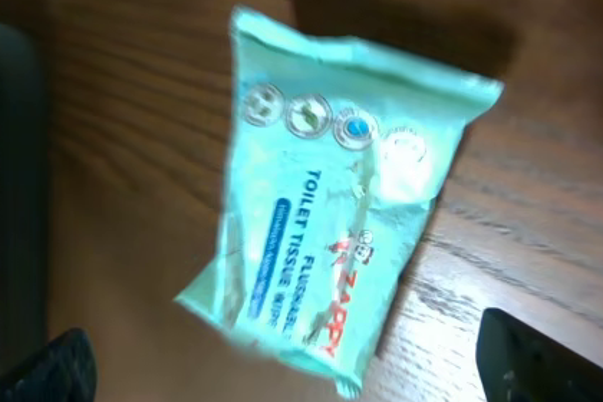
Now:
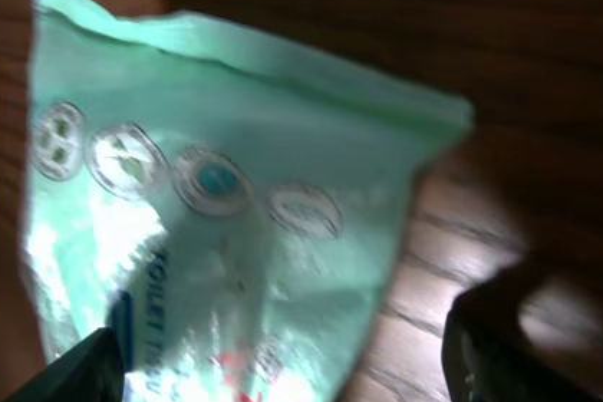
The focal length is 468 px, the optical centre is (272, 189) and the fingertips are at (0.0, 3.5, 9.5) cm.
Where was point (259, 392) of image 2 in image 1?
[354, 270]
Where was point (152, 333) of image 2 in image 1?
[298, 228]
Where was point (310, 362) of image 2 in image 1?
[391, 246]
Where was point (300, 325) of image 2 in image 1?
[386, 223]
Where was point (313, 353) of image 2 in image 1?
[393, 240]
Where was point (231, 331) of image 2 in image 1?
[347, 227]
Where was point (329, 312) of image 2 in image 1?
[403, 215]
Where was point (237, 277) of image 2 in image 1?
[358, 188]
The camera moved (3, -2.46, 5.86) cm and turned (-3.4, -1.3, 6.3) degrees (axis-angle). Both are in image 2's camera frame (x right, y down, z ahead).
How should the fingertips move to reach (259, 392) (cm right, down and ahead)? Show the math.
Same point in image 1: (354, 270)
Lens distortion: small
Corrected for the turn = (354, 270) rotated by (3.4, 1.3, -6.3) degrees = (371, 232)
Shift in y = 232 − 392 = -160 px
Pixels from centre = 232 − 189 = 43 px
Depth = (focal length × move down − pixels from centre × move ahead) ÷ shift = (468 × (-2.46) − 43 × 5.86) ÷ (-160) = (-1151.28 − 251.98) ÷ (-160) = -1403.26 ÷ (-160) = 8.8 cm
Right of the camera = (x − centre x) × depth ÷ focal length = (259 − 272) × 8.8 ÷ 468 = -0.2 cm
Down from the camera = (y − centre y) × depth ÷ focal length = (392 − 189) × 8.8 ÷ 468 = 3.8 cm
From the fingertips = (right, down, depth) − fingertips = (-0.2, 3.8, 8.8) − (0.0, 3.5, 9.5) = (-0.2, 0.3, -0.7) cm
Would the fingertips close on that exact spot? yes
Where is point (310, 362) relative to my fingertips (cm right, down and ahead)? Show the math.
Same point in image 1: (391, 246)
Lens distortion: small
Corrected for the turn = (391, 246) rotated by (3.4, 1.3, -6.3) degrees = (406, 204)
Shift in y = 204 − 362 = -158 px
Pixels from centre = 204 − 189 = 15 px
Depth = (focal length × move down − pixels from centre × move ahead) ÷ shift = (468 × (-2.46) − 15 × 5.86) ÷ (-158) = (-1151.28 − 87.9) ÷ (-158) = -1239.18 ÷ (-158) = 7.8 cm
Right of the camera = (x − centre x) × depth ÷ focal length = (310 − 272) × 7.8 ÷ 468 = 0.6 cm
Down from the camera = (y − centre y) × depth ÷ focal length = (362 − 189) × 7.8 ÷ 468 = 2.9 cm
From the fingertips = (right, down, depth) − fingertips = (0.6, 2.9, 7.8) − (0.0, 3.5, 9.5) = (0.6, -0.6, -1.7) cm
Would the fingertips close on that exact spot? maybe
